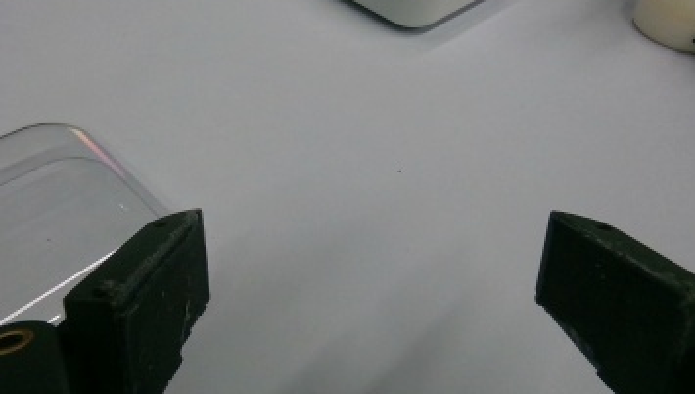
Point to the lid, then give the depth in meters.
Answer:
(10,214), 0.164 meters

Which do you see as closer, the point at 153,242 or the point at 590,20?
the point at 153,242

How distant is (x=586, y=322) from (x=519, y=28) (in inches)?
11.02

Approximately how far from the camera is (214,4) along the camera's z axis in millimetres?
282

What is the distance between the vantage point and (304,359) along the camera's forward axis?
14.4 cm

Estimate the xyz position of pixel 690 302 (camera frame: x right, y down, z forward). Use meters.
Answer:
(0.051, 0.016, 0.063)

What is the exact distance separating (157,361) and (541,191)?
189 millimetres

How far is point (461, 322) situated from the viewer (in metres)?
0.160

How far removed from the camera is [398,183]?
0.659ft

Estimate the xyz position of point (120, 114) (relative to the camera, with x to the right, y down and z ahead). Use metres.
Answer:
(-0.112, -0.041, 0.207)

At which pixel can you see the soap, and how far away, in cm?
(686, 4), 29.9 cm

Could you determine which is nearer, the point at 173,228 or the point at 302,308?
the point at 173,228

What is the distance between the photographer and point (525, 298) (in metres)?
0.170

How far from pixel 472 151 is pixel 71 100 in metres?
0.205

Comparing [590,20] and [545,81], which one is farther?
[590,20]

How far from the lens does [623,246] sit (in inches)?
3.10

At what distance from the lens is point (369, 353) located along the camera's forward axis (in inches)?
5.83

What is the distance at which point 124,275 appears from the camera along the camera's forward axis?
0.068m

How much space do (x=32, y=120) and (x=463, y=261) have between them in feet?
0.684
